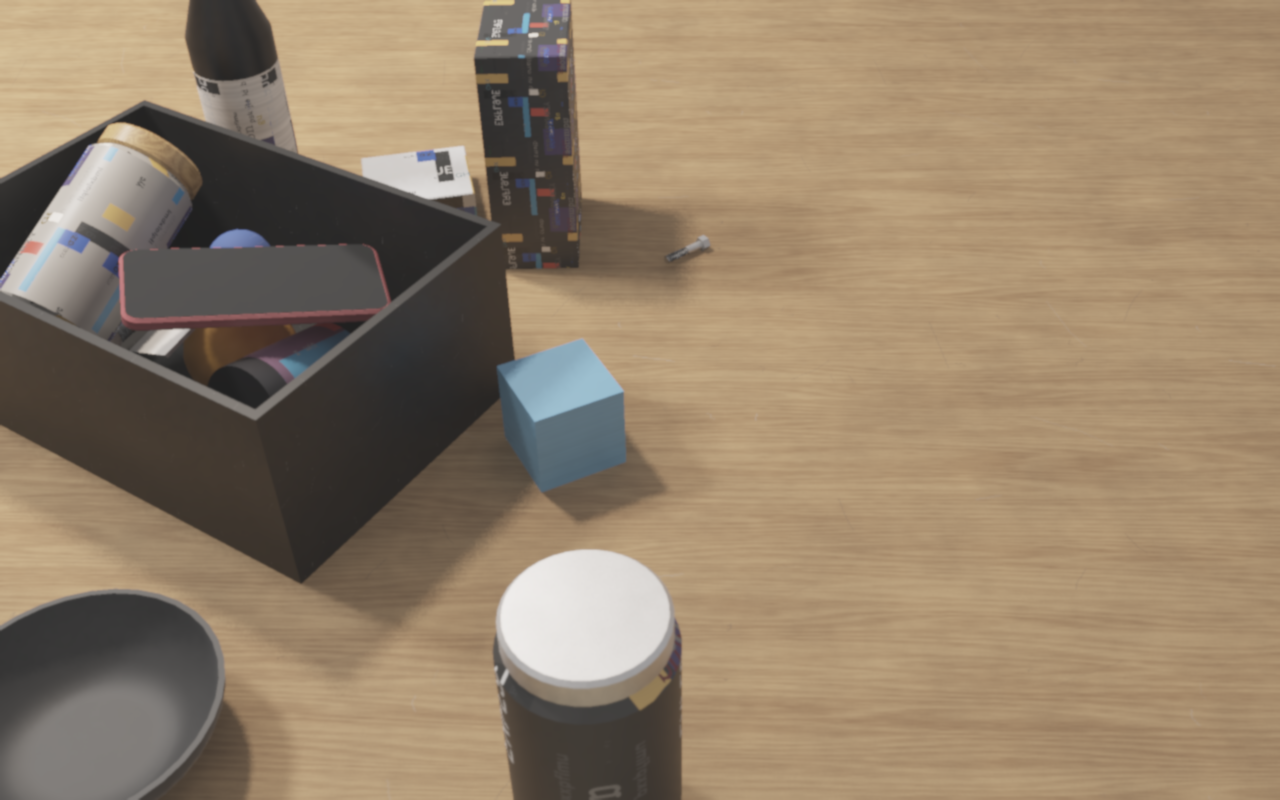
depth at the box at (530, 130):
87.4 cm
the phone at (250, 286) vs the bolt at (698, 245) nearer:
the phone
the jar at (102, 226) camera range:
78.2 cm
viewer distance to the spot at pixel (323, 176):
83.0 cm
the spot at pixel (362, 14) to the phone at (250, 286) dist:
59.9 cm
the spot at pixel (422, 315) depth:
73.7 cm
